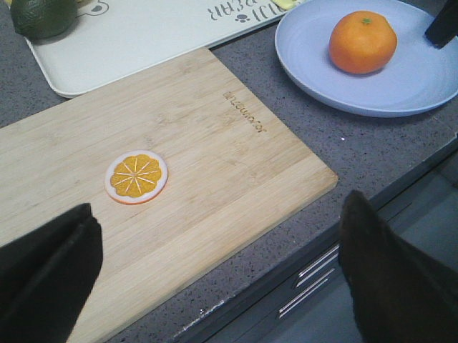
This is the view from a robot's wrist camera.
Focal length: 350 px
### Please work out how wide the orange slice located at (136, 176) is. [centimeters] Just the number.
5.6

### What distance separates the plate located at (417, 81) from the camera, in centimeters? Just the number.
41.6

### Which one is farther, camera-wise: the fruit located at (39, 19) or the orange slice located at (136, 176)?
fruit

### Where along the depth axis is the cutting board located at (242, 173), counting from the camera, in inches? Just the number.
13.1

